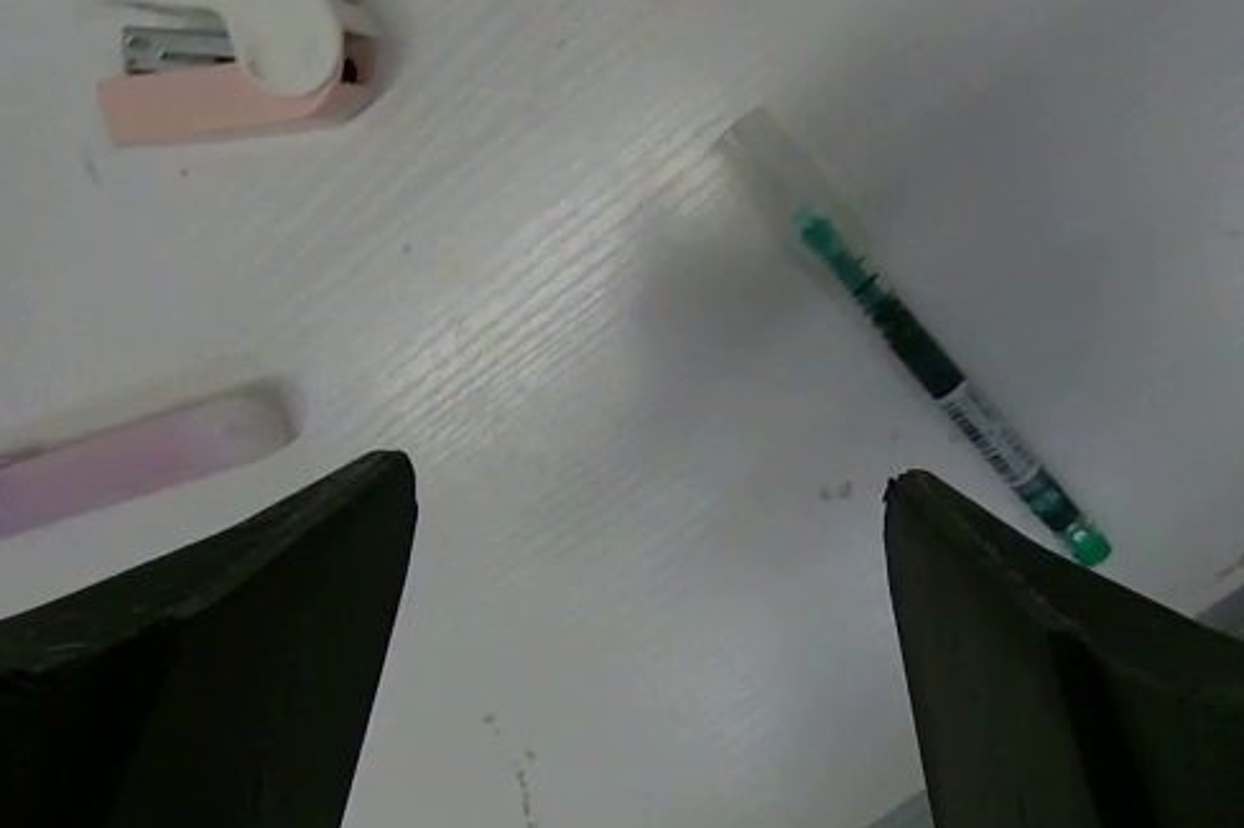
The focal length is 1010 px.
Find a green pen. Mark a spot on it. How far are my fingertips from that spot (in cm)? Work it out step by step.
Where the fingertips would meet: pixel (642, 483), depth ~ 14.9 cm
Green pen: pixel (781, 177), depth ~ 24.4 cm
Ahead = object depth - fingertip depth = 24.4 - 14.9 = 9.5 cm
Right of the fingertips ~ 3.0 cm
Down from the fingertips ~ -6.4 cm
Total distance = sqrt(ahead**2 + right**2 + down**2) = sqrt(9.5**2 + 3.0**2 + (-6.4)**2) = 11.8 cm
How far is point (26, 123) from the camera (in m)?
0.26
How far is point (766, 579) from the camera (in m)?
0.27
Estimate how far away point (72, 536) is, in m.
0.28
